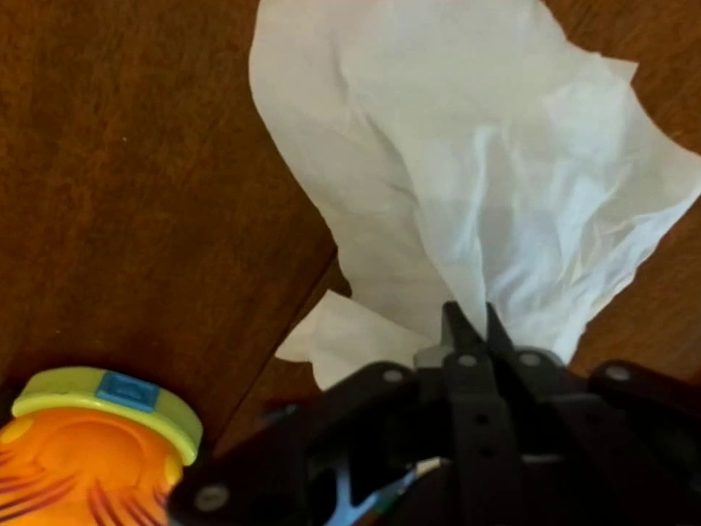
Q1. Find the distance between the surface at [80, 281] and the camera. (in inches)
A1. 8.5 in

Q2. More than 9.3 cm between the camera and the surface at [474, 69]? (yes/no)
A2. yes

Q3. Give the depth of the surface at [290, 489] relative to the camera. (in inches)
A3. 3.5 in

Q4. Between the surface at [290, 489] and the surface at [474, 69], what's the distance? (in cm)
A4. 12.0 cm

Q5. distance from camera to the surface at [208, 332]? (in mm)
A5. 230 mm

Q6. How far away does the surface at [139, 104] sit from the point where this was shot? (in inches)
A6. 7.1 in

